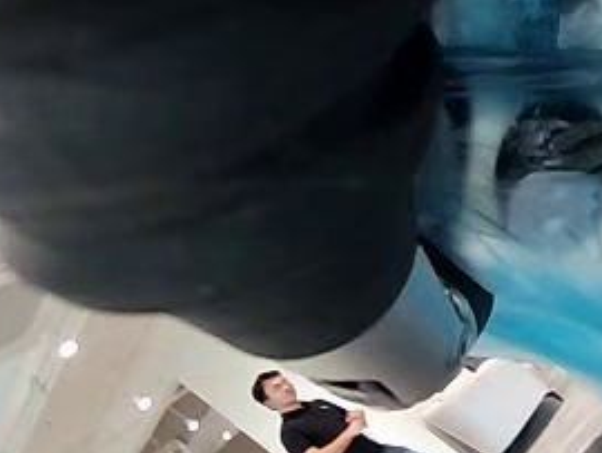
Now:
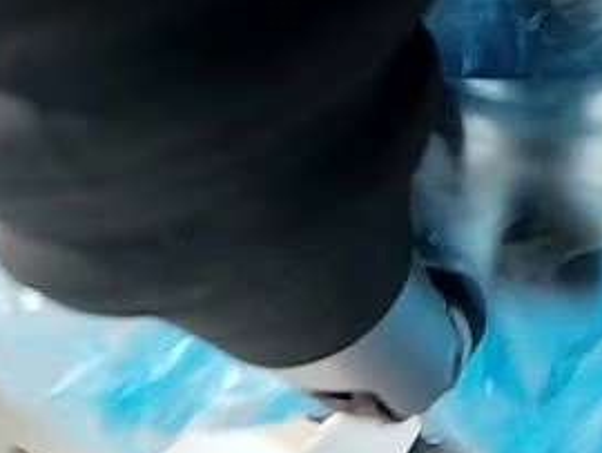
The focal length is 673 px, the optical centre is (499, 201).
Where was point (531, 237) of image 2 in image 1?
moved
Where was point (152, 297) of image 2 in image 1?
on the gripper
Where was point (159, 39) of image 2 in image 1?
on the gripper
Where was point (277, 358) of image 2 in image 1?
on the gripper
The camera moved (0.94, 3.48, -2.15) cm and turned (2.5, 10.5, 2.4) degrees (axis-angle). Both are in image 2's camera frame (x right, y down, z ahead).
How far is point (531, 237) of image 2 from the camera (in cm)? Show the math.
Same point in image 1: it moved, so can't triangulate
Depth by eye ≈ 12.0 cm
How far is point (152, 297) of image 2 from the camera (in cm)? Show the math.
Same point in image 1: it moves with the camera, so can't triangulate
Depth by eye ≈ 6.7 cm
